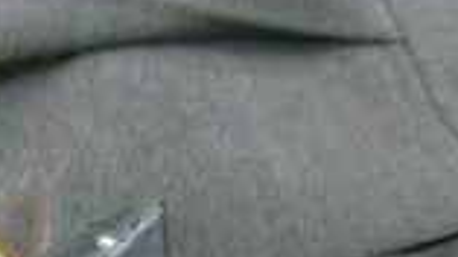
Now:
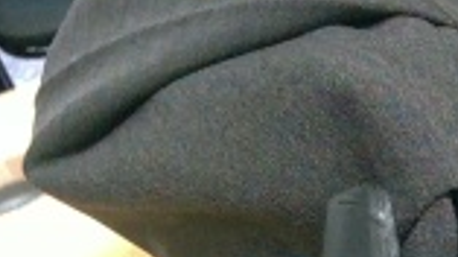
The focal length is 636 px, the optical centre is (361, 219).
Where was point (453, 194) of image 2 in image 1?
moved
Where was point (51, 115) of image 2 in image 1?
moved
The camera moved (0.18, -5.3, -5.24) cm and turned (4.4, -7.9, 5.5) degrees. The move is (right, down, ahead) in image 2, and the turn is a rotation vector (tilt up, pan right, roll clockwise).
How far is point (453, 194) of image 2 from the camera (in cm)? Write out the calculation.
Same point in image 1: it moved, so can't triangulate
Depth by eye ≈ 10.0 cm
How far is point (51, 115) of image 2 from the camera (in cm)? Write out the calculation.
Same point in image 1: it moved, so can't triangulate
Depth by eye ≈ 12.8 cm
